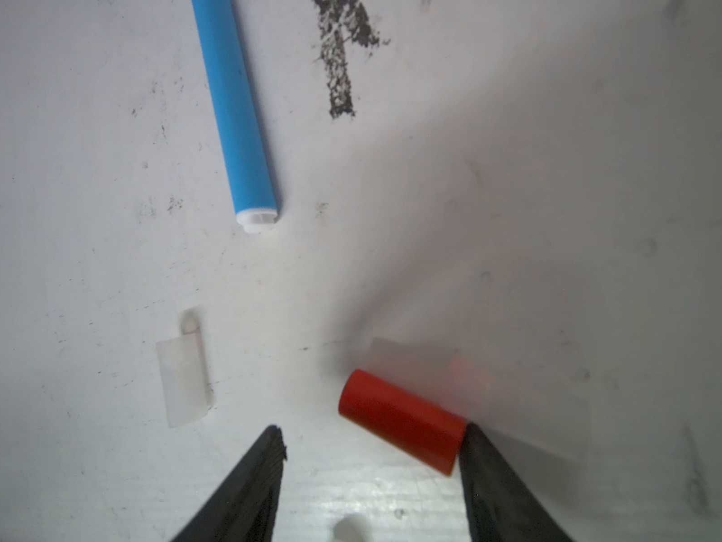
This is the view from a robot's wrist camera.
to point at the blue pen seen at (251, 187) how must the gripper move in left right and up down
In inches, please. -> Left 1.7 in, up 2.4 in
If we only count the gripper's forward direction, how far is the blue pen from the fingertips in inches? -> 2.1 in
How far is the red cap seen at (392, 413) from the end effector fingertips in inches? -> 0.4 in
